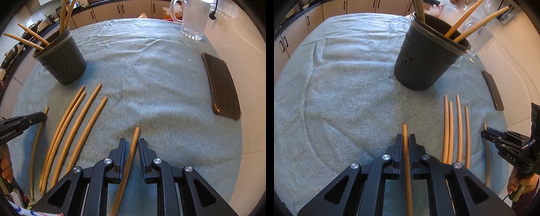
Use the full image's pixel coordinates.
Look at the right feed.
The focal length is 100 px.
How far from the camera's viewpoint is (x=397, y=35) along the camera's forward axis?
211 mm

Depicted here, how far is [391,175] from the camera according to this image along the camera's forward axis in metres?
0.063

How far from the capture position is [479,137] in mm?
172

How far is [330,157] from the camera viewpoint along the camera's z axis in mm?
90

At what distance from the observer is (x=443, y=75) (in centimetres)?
19.8

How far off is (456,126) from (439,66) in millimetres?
107

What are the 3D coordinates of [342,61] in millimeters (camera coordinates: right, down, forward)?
(-114, -87, 140)

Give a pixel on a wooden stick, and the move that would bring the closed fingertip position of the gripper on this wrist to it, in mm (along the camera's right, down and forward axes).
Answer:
(406, 149), offset (0, 14, -11)

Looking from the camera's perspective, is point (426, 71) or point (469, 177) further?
point (426, 71)

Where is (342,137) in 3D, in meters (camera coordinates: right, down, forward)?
(-0.079, 0.033, 0.106)

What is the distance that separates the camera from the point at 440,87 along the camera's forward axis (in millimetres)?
182

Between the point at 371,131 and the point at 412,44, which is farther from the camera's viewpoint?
the point at 371,131

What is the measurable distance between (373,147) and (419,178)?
7.0cm

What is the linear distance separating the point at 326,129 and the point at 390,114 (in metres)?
0.091

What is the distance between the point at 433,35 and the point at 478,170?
23.9 centimetres

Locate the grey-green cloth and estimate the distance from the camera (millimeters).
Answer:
[349,83], 132 millimeters

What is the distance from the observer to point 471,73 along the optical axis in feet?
0.821

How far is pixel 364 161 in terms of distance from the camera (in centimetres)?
10.5

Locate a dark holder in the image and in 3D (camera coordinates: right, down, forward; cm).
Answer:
[423,66], at (2.1, -5.3, 11.4)

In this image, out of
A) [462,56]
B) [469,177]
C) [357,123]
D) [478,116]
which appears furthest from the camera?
[462,56]
